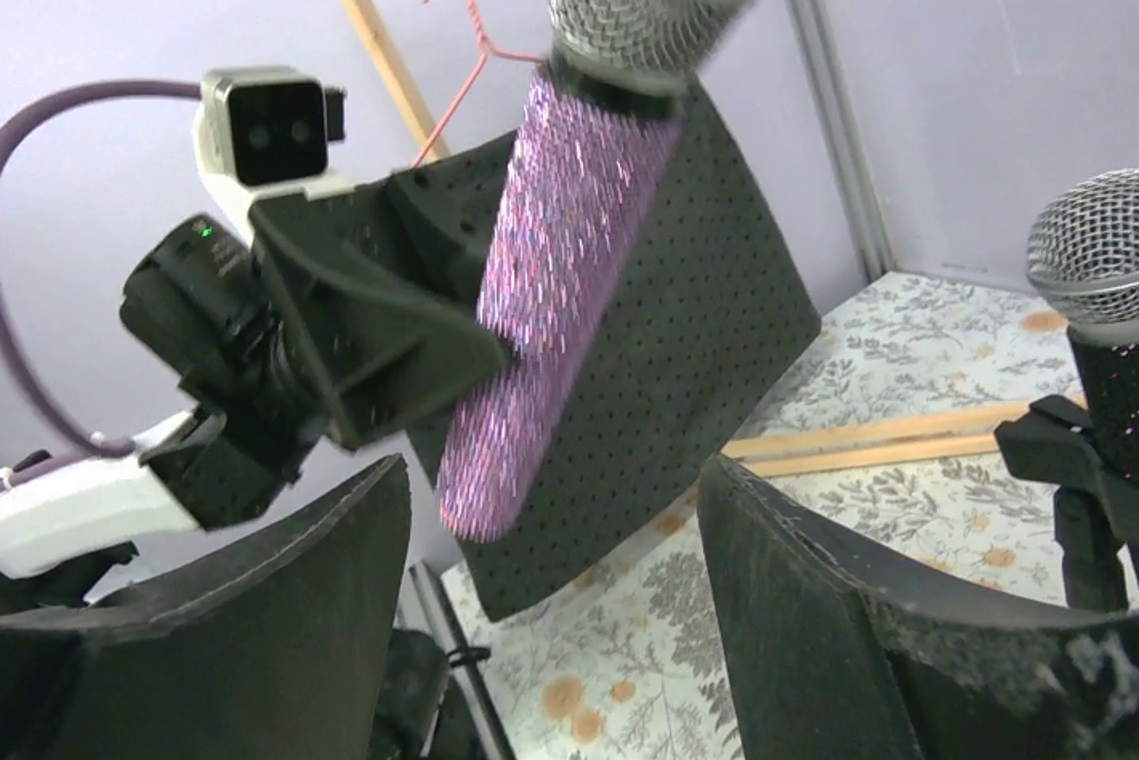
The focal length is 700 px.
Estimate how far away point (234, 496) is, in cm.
36.6
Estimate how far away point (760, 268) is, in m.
0.716
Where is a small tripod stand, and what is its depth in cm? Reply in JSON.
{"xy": [1102, 504], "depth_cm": 27.7}
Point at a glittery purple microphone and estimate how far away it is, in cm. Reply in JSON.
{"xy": [603, 124], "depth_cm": 16.6}
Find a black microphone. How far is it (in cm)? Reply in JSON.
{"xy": [1126, 236], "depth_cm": 21.3}
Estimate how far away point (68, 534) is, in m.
0.424
